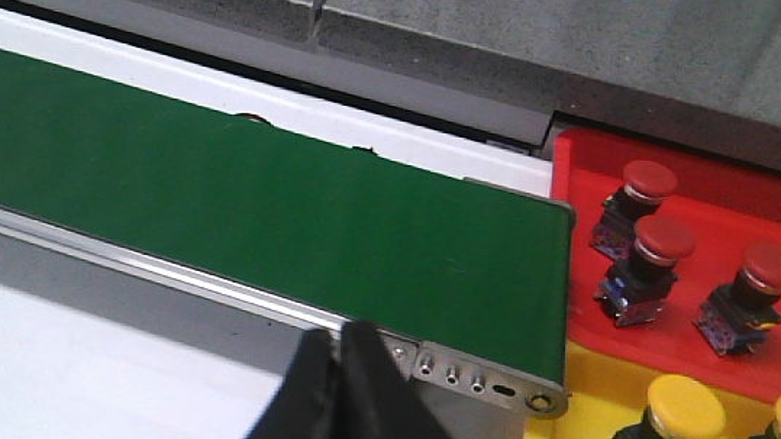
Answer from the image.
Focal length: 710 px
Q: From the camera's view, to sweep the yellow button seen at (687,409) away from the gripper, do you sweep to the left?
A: no
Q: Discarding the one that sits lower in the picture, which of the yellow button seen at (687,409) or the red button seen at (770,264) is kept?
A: the red button
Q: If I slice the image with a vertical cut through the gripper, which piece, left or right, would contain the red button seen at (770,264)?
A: right
